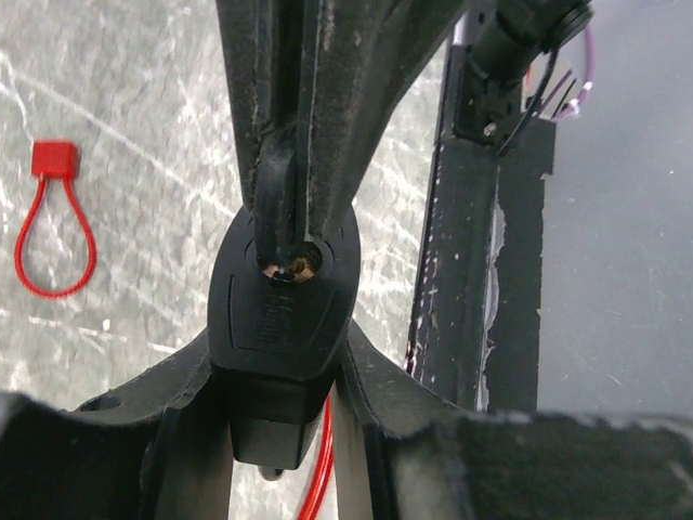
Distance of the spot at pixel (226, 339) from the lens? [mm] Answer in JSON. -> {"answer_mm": 83}
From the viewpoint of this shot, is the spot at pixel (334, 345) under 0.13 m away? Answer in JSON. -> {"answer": true}
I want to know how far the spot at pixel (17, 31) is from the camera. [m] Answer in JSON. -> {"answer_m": 0.426}
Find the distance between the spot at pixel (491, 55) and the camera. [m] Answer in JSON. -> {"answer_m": 0.486}
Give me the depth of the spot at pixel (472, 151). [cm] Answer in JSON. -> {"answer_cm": 49.3}
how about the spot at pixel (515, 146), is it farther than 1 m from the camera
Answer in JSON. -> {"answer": false}
